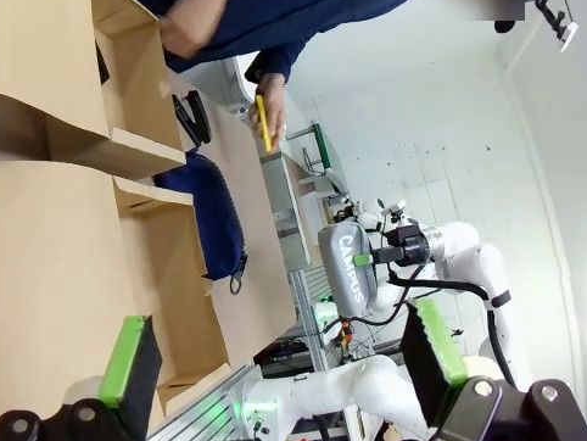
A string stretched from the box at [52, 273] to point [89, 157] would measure 200 mm.
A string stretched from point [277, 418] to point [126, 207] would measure 722 mm.
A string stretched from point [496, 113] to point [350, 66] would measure 1377 mm.
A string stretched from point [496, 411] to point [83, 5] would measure 497 mm.
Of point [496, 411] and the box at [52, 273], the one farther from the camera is the box at [52, 273].
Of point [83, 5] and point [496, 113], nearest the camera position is point [83, 5].
